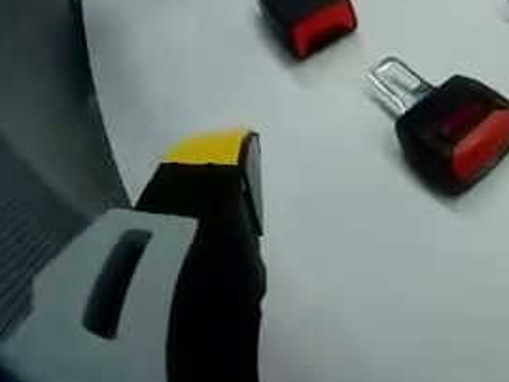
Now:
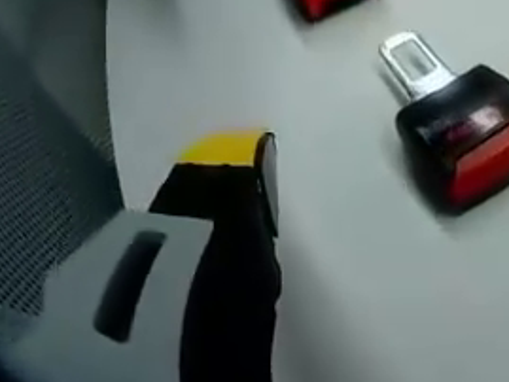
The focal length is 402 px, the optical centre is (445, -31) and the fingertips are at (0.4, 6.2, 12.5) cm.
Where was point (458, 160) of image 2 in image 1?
[455, 146]
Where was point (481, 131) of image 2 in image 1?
[470, 121]
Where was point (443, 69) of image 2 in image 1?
[424, 84]
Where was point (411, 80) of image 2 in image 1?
[399, 97]
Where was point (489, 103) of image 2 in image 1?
[471, 100]
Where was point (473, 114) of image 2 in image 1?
[462, 109]
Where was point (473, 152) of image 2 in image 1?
[466, 138]
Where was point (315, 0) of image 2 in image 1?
[302, 41]
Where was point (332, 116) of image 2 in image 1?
[334, 135]
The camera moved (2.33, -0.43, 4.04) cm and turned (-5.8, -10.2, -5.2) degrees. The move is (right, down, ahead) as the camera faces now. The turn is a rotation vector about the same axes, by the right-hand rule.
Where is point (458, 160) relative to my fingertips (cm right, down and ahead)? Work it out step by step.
In image 1: (455, 146)
Lens distortion: significant, but it mostly cancels in the depth
Without the rotation = (455, 146) rotated by (5.8, 10.2, 5.2) degrees = (512, 105)
Disparity in y = 105 − 160 = -55 px
Pixels from centre = 105 − (-31) = 136 px
Depth = (focal length × move down − pixels from centre × move ahead) ÷ disparity = (402 × (-0.43) − 136 × 4.04) ÷ (-55) = (-172.86 − 549.44) ÷ (-55) = -722.3 ÷ (-55) = 13.1 cm
Right of the camera ≈ 0.5 cm
Down from the camera ≈ 6.8 cm
From the fingertips = (right, down, depth) − fingertips = (0.5, 6.8, 13.1) − (0.4, 6.2, 12.5) = (0.1, 0.6, 0.6) cm
If I closed now, would that point be between the fingertips? maybe
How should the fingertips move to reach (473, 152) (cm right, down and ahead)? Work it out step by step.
In image 1: (466, 138)
Lens distortion: significant, but it mostly cancels in the depth
Without the rotation = (466, 138) rotated by (5.8, 10.2, 5.2) degrees = (523, 99)
Disparity in y = 99 − 152 = -53 px
Pixels from centre = 99 − (-31) = 130 px
Depth = (focal length × move down − pixels from centre × move ahead) ÷ disparity = (402 × (-0.43) − 130 × 4.04) ÷ (-53) = (-172.86 − 525.2) ÷ (-53) = -698.06 ÷ (-53) = 13.2 cm
Right of the camera ≈ 1.0 cm
Down from the camera ≈ 6.5 cm
From the fingertips = (right, down, depth) − fingertips = (1.0, 6.5, 13.2) − (0.4, 6.2, 12.5) = (0.6, 0.3, 0.7) cm
If I closed now, would that point be between the fingertips? maybe
